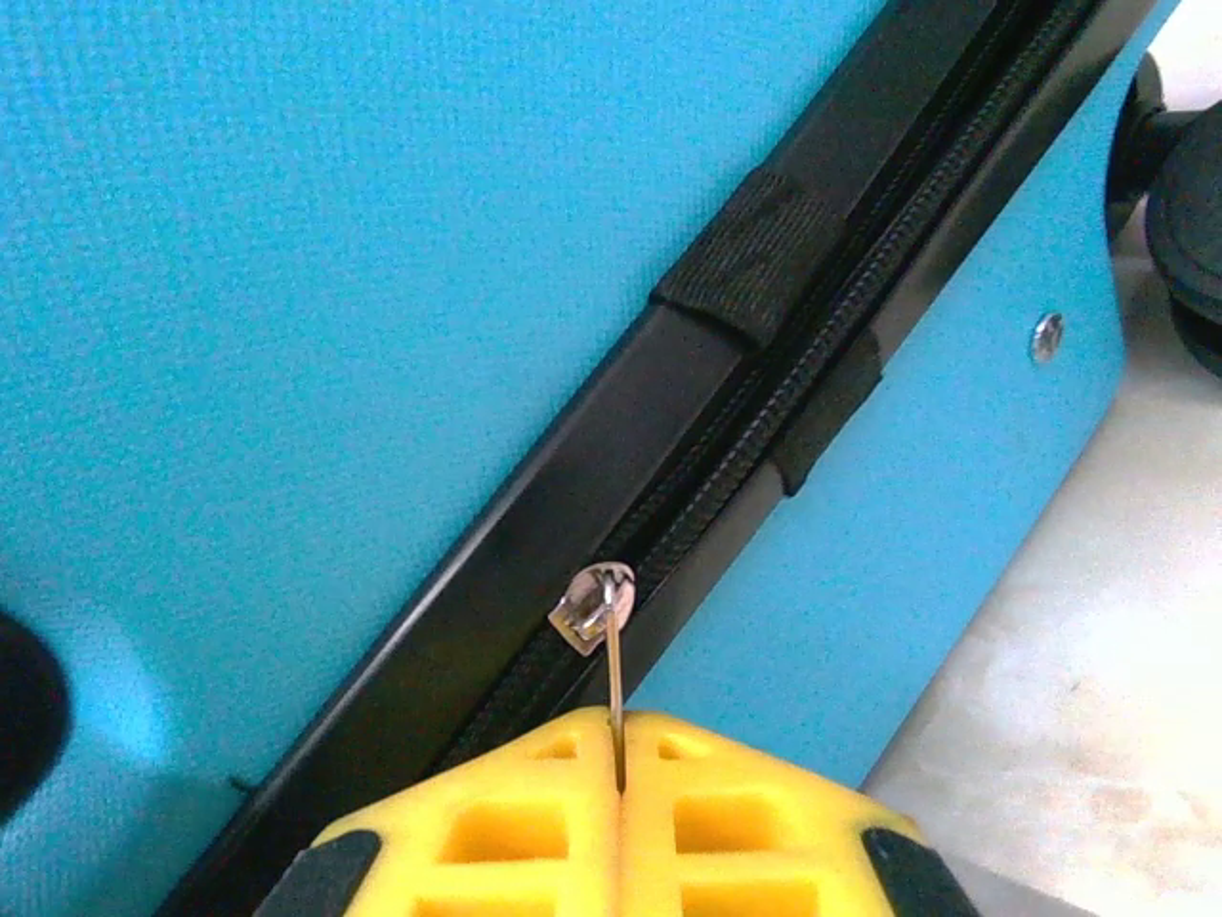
If a person has spotted the black fabric strap at (745, 272), is looking leftward in the picture the right advice for finding the luggage at (329, 249)? Yes.
Which direction should the black fabric strap at (745, 272) be nudged, right or left, to bring it sideways toward the luggage at (329, 249) in the picture? Left.
